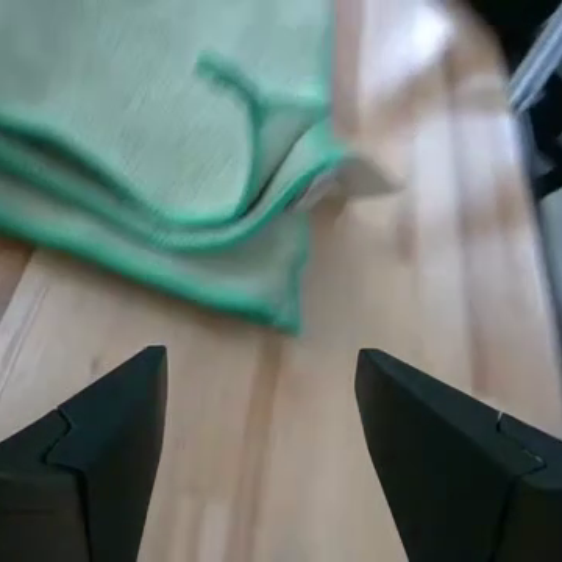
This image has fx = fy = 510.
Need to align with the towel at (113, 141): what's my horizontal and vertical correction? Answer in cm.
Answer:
5.2 cm left; 4.2 cm up
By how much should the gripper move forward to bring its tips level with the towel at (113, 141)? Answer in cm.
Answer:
9.8 cm
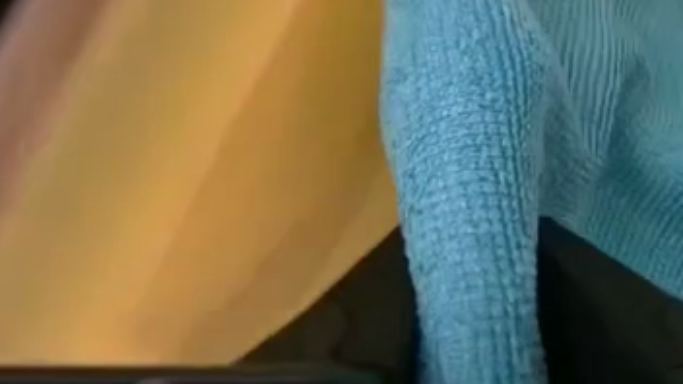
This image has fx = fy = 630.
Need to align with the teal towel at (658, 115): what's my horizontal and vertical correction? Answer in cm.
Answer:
3.9 cm right; 1.4 cm up
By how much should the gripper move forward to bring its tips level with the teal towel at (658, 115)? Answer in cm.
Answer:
3.2 cm
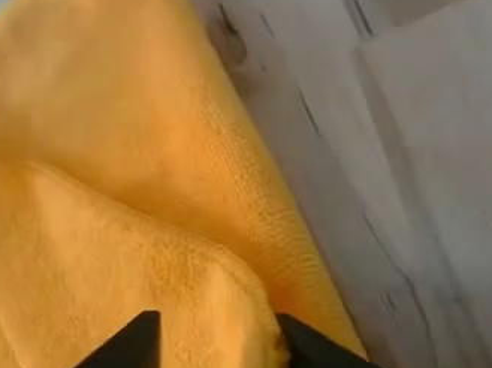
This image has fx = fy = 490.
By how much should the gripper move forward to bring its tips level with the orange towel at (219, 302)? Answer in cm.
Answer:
2.3 cm
